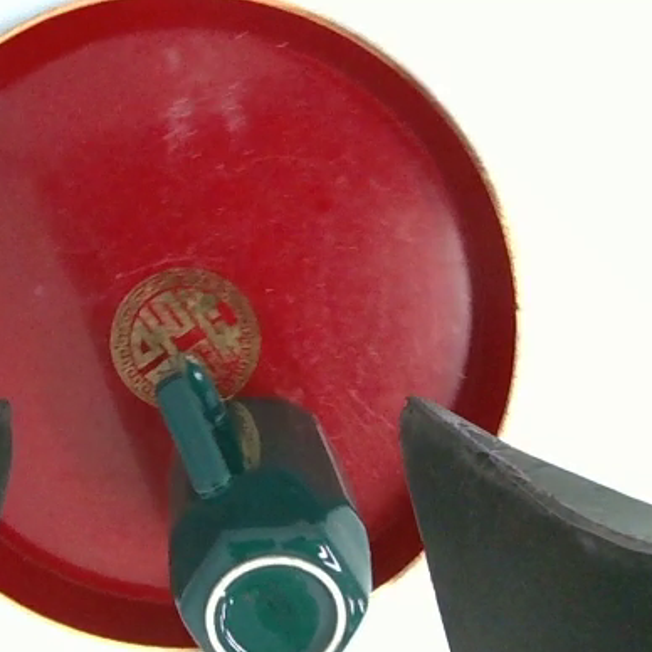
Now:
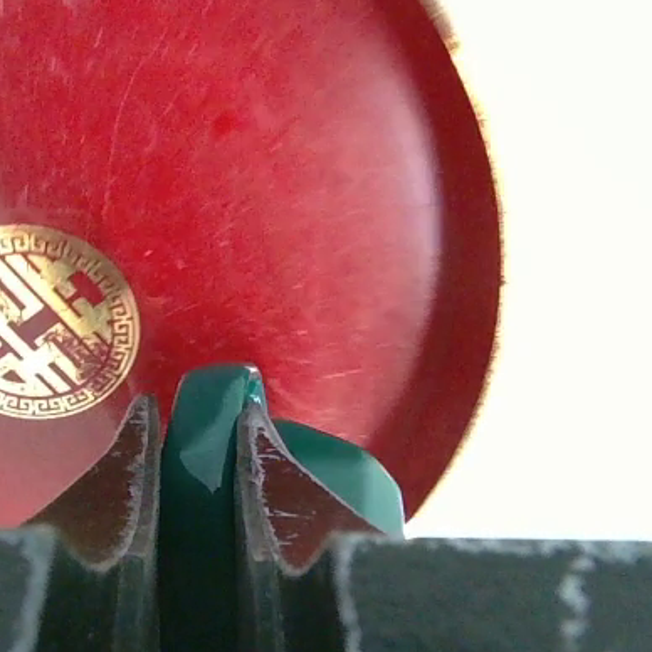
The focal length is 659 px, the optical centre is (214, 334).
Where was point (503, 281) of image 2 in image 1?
[517, 312]
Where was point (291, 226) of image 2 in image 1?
[367, 275]
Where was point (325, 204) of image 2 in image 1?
[390, 260]
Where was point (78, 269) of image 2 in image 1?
[221, 300]
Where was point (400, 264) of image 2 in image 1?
[444, 305]
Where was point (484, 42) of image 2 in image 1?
[493, 159]
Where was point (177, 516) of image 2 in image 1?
moved
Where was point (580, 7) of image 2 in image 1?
[555, 138]
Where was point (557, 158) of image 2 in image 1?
[551, 235]
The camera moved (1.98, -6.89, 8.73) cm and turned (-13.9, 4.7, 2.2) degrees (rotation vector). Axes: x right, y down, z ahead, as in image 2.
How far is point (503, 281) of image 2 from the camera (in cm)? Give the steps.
In image 1: (517, 312)
Lens distortion: small
With the camera's turn undone = (517, 312) rotated by (13.9, -4.7, -2.2) degrees = (460, 140)
Disparity in y = 140 − 281 = -141 px
Pixels from centre = 140 − 334 = -194 px
Depth = (focal length × move down − pixels from centre × move ahead) / disparity = (659 × (-6.89) − (-194) × 8.73) / (-141) = (-4540.51 − (-1693.62)) / (-141) = -2846.89 / (-141) = 20.2 cm
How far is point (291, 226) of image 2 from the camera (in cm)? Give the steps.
In image 1: (367, 275)
Lens distortion: small
With the camera's turn undone = (367, 275) rotated by (13.9, -4.7, -2.2) degrees = (312, 104)
Disparity in y = 104 − 226 = -122 px
Pixels from centre = 104 − 334 = -230 px
Depth = (focal length × move down − pixels from centre × move ahead) / disparity = (659 × (-6.89) − (-230) × 8.73) / (-122) = (-4540.51 − (-2007.9)) / (-122) = -2532.61 / (-122) = 20.8 cm
